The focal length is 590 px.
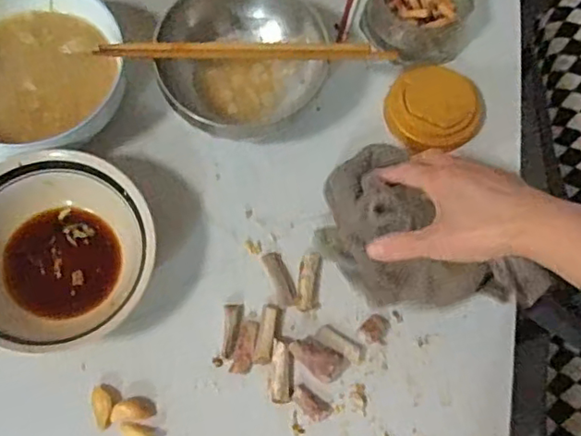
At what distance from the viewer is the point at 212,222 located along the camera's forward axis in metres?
0.542

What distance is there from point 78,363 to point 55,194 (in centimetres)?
14.9

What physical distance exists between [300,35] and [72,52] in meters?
0.218

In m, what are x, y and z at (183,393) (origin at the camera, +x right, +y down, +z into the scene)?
(-0.092, 0.149, 0.481)

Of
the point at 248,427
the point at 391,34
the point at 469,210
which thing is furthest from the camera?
the point at 391,34

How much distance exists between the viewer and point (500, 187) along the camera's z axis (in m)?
0.424

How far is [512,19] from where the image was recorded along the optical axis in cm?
65.0

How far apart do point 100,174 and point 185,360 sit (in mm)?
176

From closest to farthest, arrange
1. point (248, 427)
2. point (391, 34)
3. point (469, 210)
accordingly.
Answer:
point (469, 210) < point (248, 427) < point (391, 34)

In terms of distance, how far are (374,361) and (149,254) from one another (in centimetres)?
21.1

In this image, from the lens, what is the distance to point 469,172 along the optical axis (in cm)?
44.4

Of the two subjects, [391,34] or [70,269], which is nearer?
[70,269]

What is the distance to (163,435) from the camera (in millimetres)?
468

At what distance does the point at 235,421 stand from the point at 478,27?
0.477 m

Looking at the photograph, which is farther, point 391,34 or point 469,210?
point 391,34

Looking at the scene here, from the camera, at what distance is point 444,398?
1.642 feet

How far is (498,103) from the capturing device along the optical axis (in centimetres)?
61.6

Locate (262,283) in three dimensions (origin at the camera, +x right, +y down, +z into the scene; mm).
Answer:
(-27, 60, 520)

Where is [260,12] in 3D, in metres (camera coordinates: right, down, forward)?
(-0.031, -0.185, 0.547)

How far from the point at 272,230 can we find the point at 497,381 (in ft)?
0.771

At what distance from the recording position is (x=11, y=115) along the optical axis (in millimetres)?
530

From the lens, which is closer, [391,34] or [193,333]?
[193,333]

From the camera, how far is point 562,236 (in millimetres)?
381
